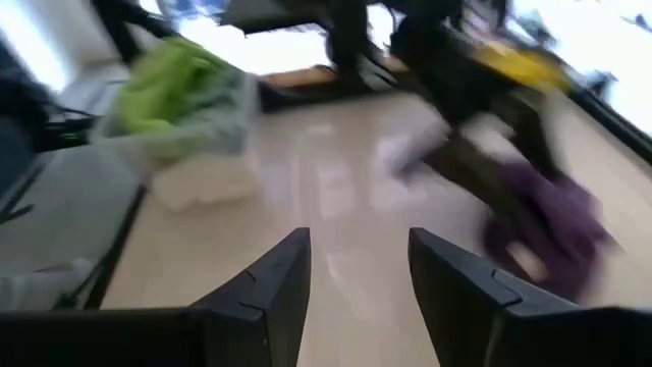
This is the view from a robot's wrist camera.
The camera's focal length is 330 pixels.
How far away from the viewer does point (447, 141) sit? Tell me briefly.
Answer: The depth of point (447, 141) is 26.9 centimetres.
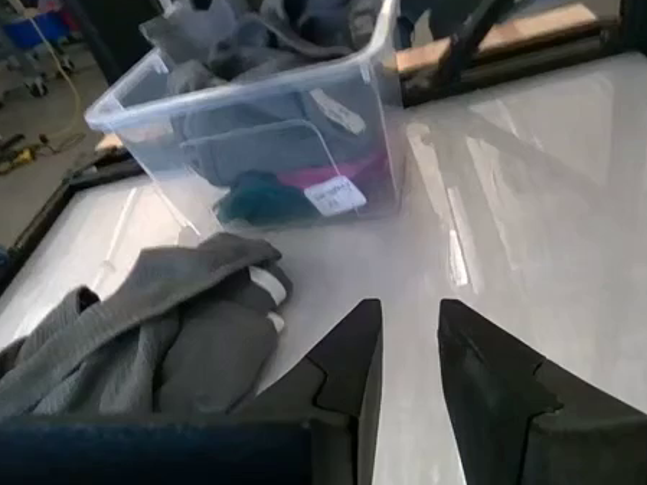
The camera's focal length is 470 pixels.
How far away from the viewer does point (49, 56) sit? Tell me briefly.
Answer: The depth of point (49, 56) is 470.5 centimetres.
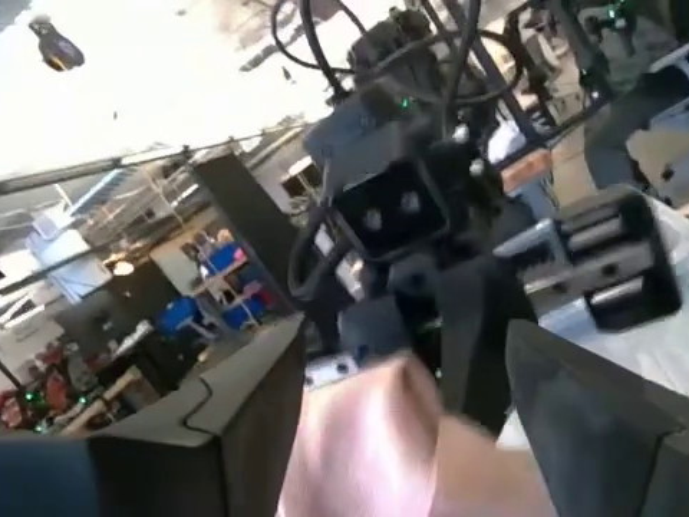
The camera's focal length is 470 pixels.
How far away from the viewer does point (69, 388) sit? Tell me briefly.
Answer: The depth of point (69, 388) is 381.4 centimetres.
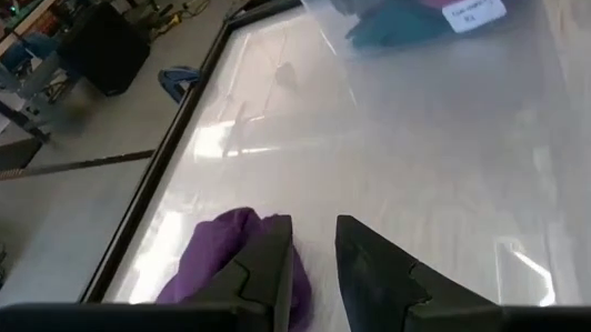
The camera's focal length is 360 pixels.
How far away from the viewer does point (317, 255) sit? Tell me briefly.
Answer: The depth of point (317, 255) is 30.8 centimetres.
